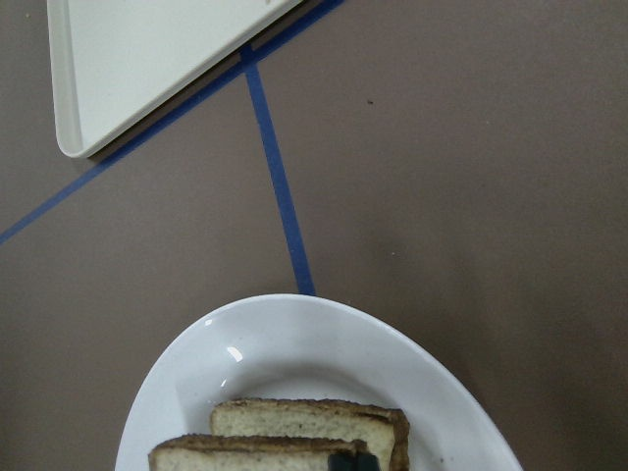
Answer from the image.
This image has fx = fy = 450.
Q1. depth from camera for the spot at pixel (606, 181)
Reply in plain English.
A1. Depth: 18.6 cm.

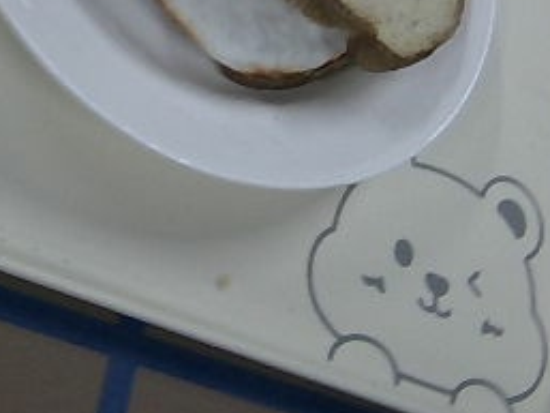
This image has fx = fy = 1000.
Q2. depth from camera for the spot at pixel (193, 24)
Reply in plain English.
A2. Depth: 32.8 cm.

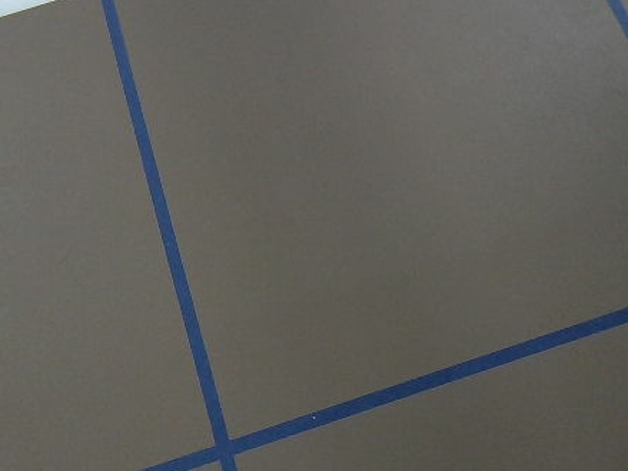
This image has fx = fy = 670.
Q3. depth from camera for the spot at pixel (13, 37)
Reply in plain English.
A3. Depth: 56.0 cm.

